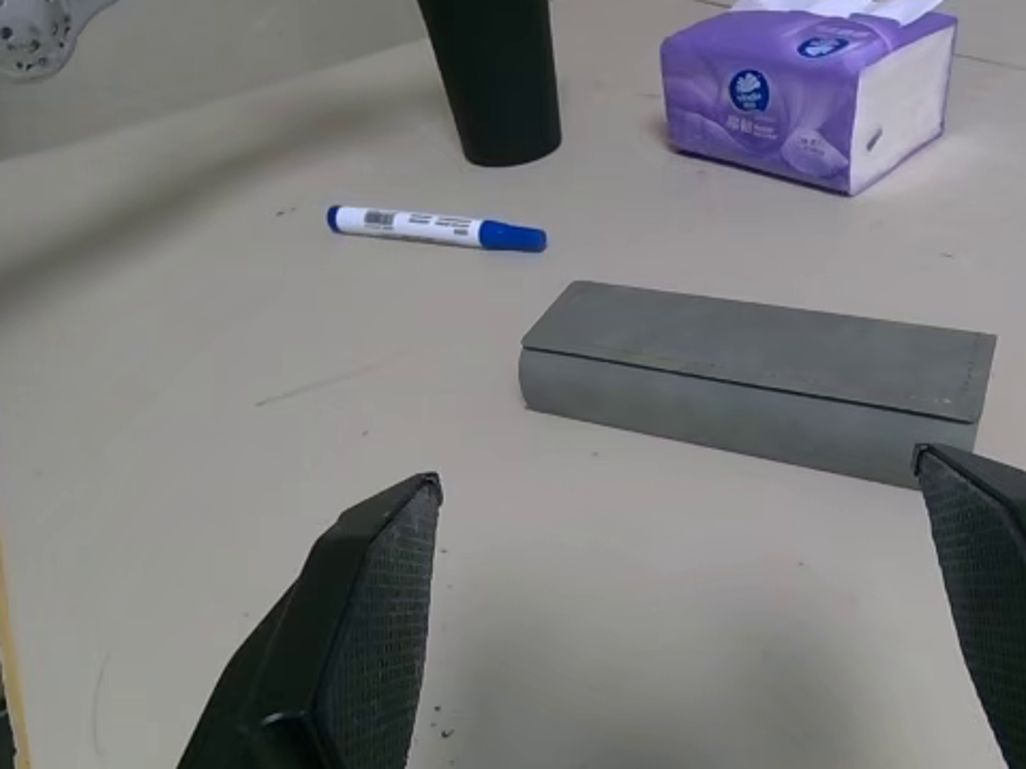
1. Measuring x from the photo's centre, increasing to the right, is the purple tissue pack's horizontal error positive or negative?
positive
2. If I poke the purple tissue pack on its right side, will it slide toward the centre of the photo?
yes
